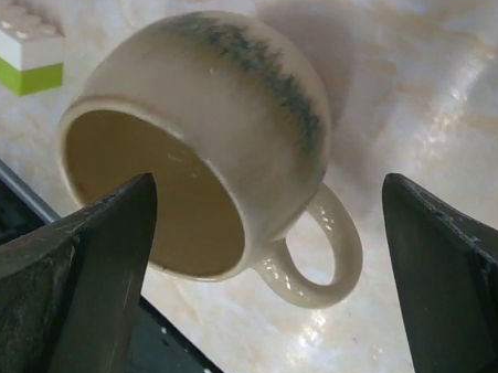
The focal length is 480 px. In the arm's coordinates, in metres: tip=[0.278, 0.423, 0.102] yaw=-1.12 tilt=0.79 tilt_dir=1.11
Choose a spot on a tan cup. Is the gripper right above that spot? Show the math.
Tan cup: pixel (198, 110)
Where the gripper would land: (295, 166)
Offset right in the picture ~ -0.022 m
Offset up in the picture ~ 0.021 m
Picture right, in the arm's axes = (cos(yaw), sin(yaw)) = (cos(-1.12), sin(-1.12)) = (0.436, -0.900)
Picture up, in the arm's axes = (-sin(yaw), cos(yaw)) = (0.900, 0.436)
Move = offset right * picture right + offset up * picture up = -0.022 * (0.436, -0.900) + 0.021 * (0.900, 0.436) = (0.009, 0.029) m
New position = tip + move = (0.278, 0.423) + (0.009, 0.029) = (0.287, 0.452) m
Length of the move = sqrt(0.009**2 + 0.029**2) = 0.030 m
Lined up (within 0.02 m)? 0.030 >= 0.02, so no
